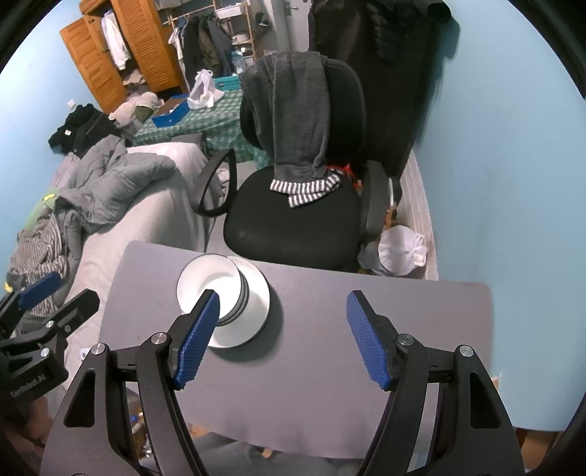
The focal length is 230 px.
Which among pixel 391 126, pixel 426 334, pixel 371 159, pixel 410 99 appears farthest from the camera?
pixel 371 159

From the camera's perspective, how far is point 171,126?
1333 mm

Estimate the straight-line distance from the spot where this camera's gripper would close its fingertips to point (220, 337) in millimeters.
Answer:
266

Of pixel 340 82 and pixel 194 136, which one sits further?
pixel 194 136

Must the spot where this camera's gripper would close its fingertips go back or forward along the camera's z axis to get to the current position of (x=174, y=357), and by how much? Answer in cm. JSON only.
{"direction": "back", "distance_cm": 6.1}

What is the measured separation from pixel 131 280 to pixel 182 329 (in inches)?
20.04

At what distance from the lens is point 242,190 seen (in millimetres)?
814

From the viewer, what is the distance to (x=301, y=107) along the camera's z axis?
2.062 ft

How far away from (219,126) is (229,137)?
104mm

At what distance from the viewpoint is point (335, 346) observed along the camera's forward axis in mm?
357

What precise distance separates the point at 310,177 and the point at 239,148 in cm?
85.8

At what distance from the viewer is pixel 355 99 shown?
0.550m

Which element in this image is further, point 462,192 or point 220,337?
point 462,192

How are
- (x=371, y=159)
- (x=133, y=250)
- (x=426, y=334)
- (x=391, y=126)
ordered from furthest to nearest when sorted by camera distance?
(x=371, y=159), (x=391, y=126), (x=133, y=250), (x=426, y=334)

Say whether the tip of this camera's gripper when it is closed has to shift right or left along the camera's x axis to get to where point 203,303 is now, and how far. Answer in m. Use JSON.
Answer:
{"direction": "left", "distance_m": 0.040}

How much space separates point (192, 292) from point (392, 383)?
316 mm

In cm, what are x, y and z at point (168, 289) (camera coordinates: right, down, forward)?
(-25.3, 11.6, 44.2)

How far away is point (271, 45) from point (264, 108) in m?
1.708

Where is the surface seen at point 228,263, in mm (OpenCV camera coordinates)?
(-81, 40, 323)

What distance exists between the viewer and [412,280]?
0.391 metres

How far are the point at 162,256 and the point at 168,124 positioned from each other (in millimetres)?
1321

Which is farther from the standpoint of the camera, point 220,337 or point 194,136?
point 194,136

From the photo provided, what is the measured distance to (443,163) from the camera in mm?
610

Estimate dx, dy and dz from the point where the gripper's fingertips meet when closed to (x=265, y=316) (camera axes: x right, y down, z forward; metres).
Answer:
(-0.031, 0.094, 0.221)

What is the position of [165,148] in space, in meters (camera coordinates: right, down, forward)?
(-0.651, -0.484, 1.056)

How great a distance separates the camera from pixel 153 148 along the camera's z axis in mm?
1096

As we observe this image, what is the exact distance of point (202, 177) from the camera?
675 mm
